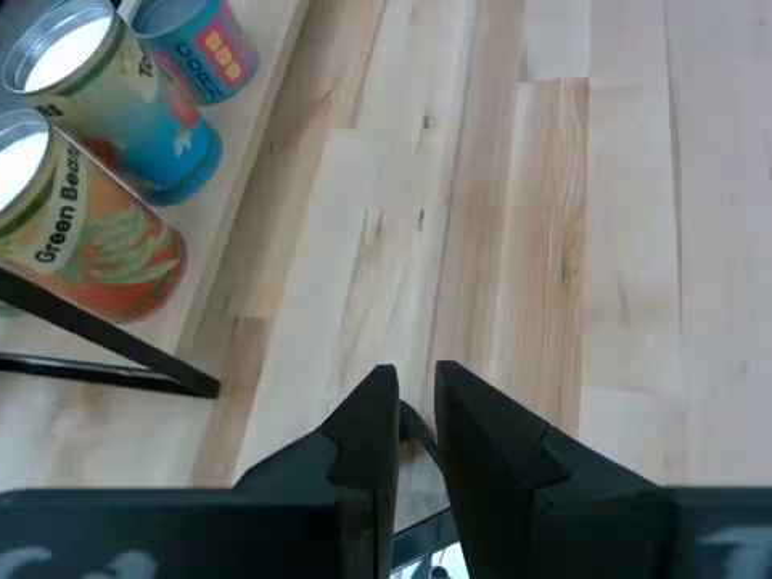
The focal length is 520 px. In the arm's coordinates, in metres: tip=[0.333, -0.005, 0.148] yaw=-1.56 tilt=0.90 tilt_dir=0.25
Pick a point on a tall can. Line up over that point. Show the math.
Tall can: pixel (190, 32)
Spot straight below the gripper: (488, 499)
Offset right in the picture ≈ -0.138 m
Offset up in the picture ≈ 0.262 m
Picture right, in the arm's axes = (cos(yaw), sin(yaw)) = (cos(-1.56), sin(-1.56)) = (0.011, -1.000)
Picture up, in the arm's axes = (-sin(yaw), cos(yaw)) = (1.000, 0.011)
Move = offset right · picture right + offset up · picture up = -0.138 · (0.011, -1.000) + 0.262 · (1.000, 0.011) = (0.260, 0.141) m
Goal = tip + move = (0.333, -0.005) + (0.260, 0.141) = (0.593, 0.136) m
Distance to move = √(0.260² + 0.141²) = 0.296 m
Lined up before moving (within 0.02 m)? 0.296 ≥ 0.02, so no
